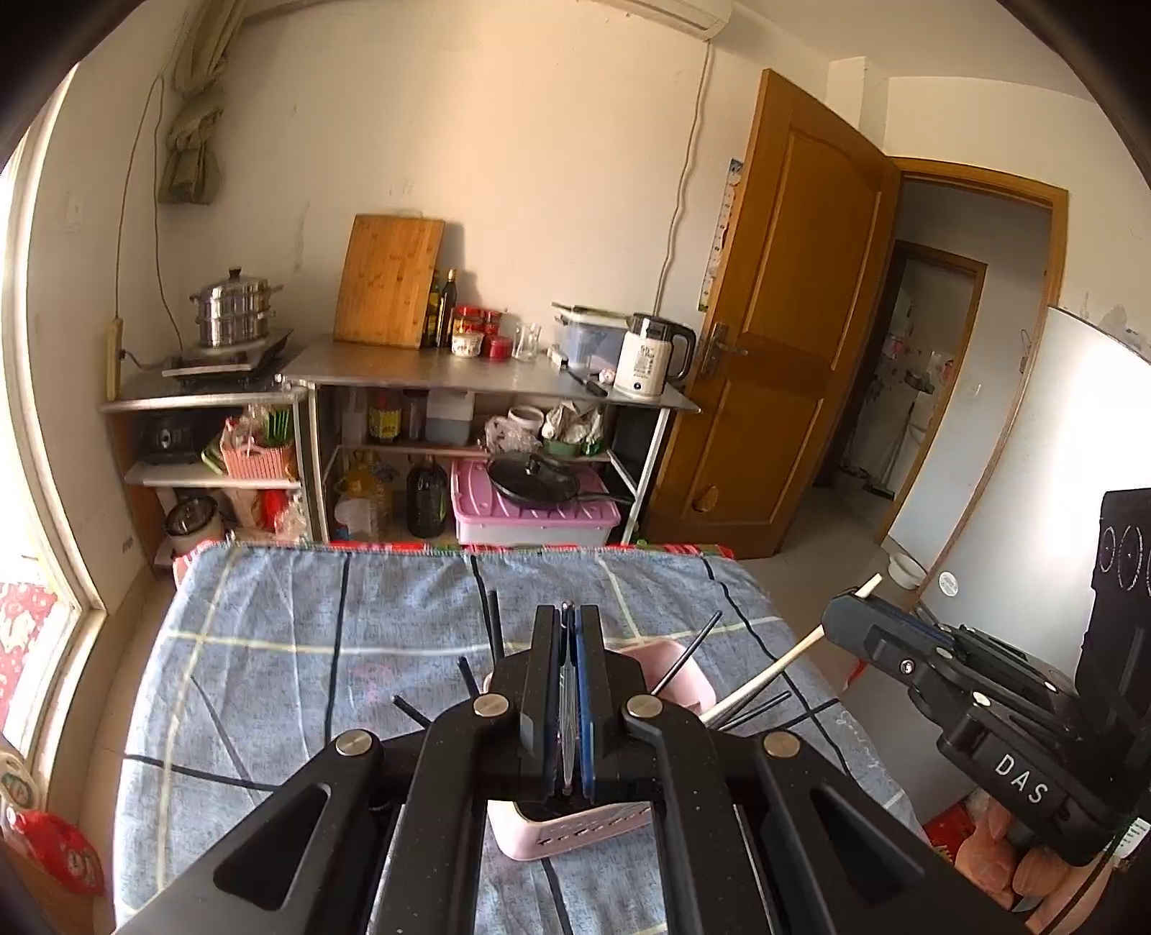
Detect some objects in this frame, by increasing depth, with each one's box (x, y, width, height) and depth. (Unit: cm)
- pink storage box: [488, 639, 228, 222], 23.5 cm
- pink plastic basket: [221, 439, 75, 41], 99.9 cm
- white electric kettle: [614, 314, 82, 85], 117.7 cm
- wooden cutting board: [333, 214, 112, 133], 119.5 cm
- dark glass bottle: [437, 269, 20, 79], 132.0 cm
- pink storage box: [451, 460, 170, 87], 133.1 cm
- wooden door: [644, 70, 255, 487], 133.7 cm
- clear plastic container: [556, 312, 71, 58], 135.5 cm
- dark glass bottle: [420, 270, 21, 78], 135.9 cm
- black frying pan: [487, 452, 145, 58], 138.2 cm
- clear plastic container: [401, 390, 27, 52], 140.6 cm
- clear plastic container: [425, 389, 50, 58], 144.1 cm
- dark glass bottle: [406, 456, 43, 83], 157.4 cm
- white bowl: [888, 553, 39, 37], 204.0 cm

